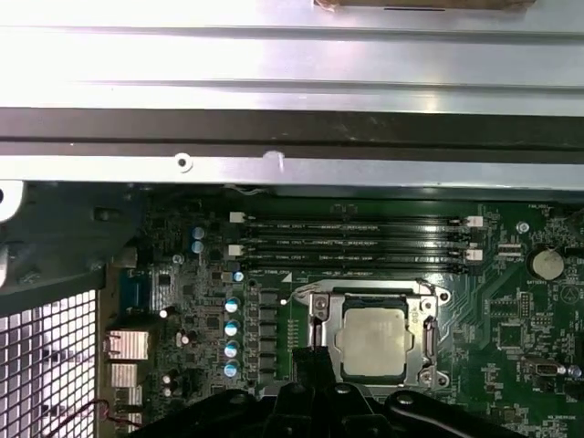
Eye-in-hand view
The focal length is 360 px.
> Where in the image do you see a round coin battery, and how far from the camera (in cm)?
[546, 265], 23.2 centimetres
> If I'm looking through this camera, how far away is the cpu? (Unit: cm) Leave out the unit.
22.9
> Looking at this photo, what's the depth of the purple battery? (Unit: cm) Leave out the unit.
Not in view
